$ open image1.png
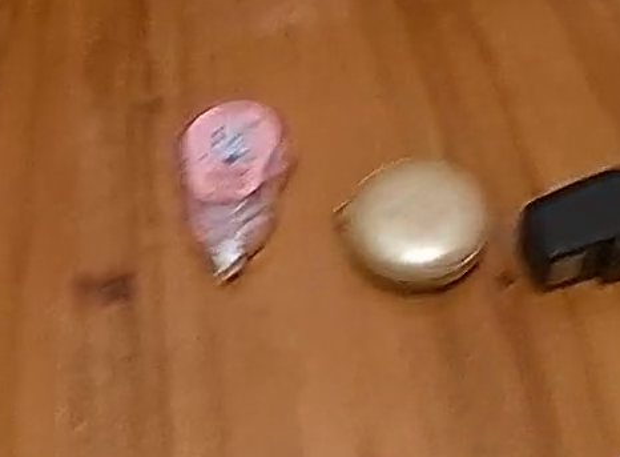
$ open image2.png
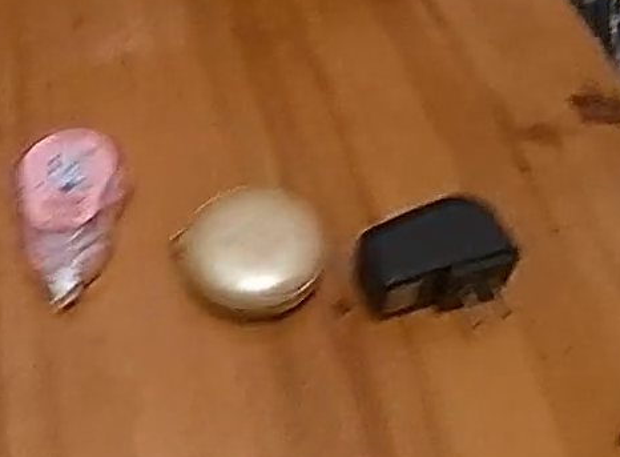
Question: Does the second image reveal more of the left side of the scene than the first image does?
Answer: No

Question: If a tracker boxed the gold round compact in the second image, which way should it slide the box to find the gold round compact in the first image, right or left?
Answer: Right

